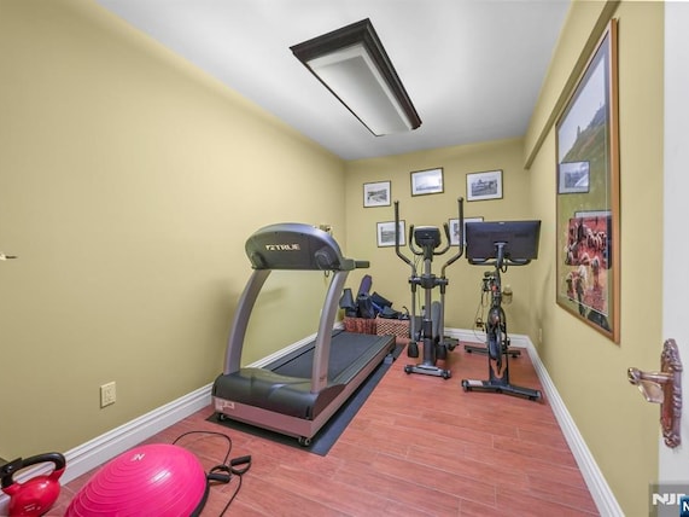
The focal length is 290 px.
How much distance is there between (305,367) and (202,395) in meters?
0.89

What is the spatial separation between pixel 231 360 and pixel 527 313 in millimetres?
3281

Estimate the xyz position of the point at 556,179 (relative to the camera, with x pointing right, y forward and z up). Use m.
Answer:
(1.49, 2.06, 0.56)

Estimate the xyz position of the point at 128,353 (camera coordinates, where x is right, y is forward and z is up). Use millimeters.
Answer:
(-1325, 1733, -579)

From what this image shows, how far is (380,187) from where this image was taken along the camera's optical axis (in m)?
4.28

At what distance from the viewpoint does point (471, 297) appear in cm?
377

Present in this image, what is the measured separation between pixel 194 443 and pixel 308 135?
10.4 feet

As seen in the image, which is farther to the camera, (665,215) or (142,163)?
(142,163)

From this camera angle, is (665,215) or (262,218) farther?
(262,218)

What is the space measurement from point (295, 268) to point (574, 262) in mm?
1772

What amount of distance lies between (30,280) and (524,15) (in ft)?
9.91

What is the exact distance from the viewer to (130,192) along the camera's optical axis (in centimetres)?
175

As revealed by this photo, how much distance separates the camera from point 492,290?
101 inches

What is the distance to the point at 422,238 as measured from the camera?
9.73ft

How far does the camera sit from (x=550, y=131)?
230cm

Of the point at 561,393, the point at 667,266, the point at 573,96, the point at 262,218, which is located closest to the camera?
the point at 667,266

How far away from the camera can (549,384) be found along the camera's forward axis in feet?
7.49

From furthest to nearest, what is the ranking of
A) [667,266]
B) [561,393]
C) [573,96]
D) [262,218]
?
1. [262,218]
2. [561,393]
3. [573,96]
4. [667,266]

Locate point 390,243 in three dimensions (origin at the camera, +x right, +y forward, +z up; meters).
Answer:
(0.66, 4.24, 0.22)

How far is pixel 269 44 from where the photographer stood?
193 cm

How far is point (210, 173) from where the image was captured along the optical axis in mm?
2277

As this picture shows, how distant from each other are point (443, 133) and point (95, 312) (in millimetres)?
3617

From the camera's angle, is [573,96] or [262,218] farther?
[262,218]
